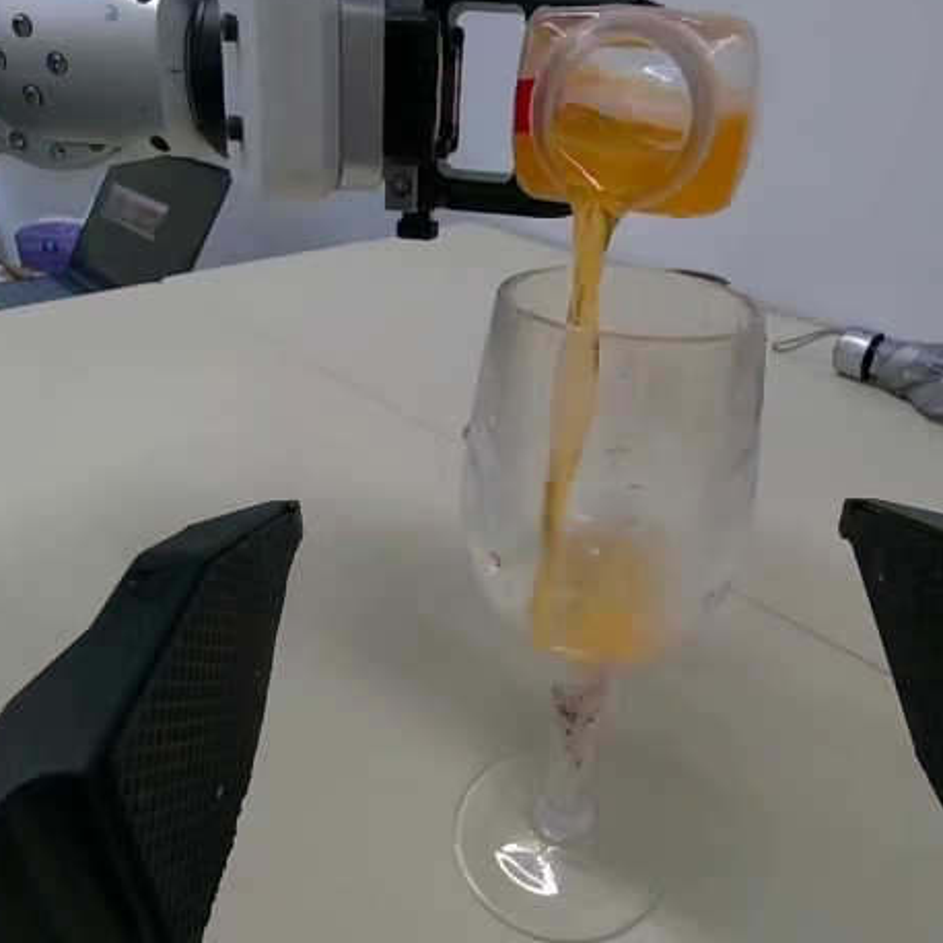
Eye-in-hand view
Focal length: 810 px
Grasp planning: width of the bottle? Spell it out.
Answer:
fifty millimetres
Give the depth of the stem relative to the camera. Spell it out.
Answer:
two hundred forty-eight millimetres
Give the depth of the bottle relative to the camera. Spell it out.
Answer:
one hundred sixty-seven millimetres
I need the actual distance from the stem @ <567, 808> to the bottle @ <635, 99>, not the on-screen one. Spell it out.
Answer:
two hundred millimetres
